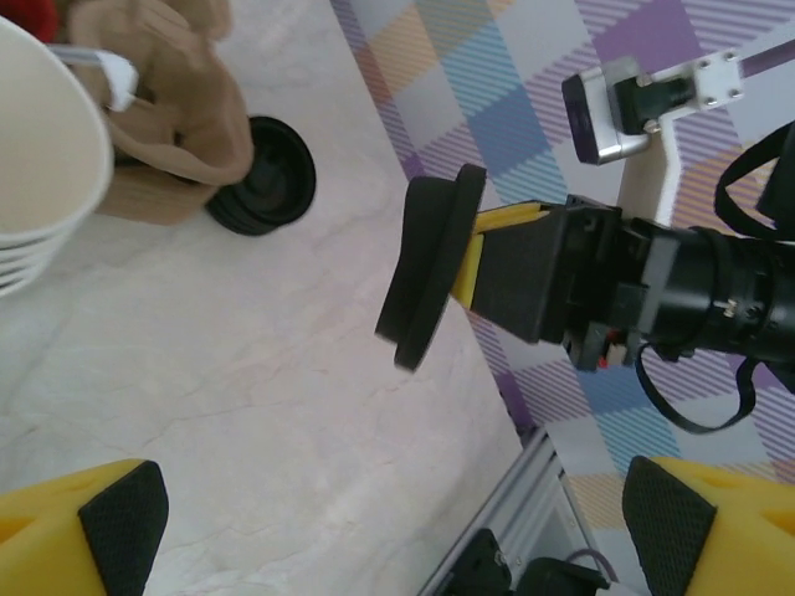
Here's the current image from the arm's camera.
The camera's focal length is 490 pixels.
The along-axis distance from the fingertips to the black lid near (275, 193) works out to 34.9 cm.
Aligning the TCP with the black lid near (275, 193) requires a shift to the left.
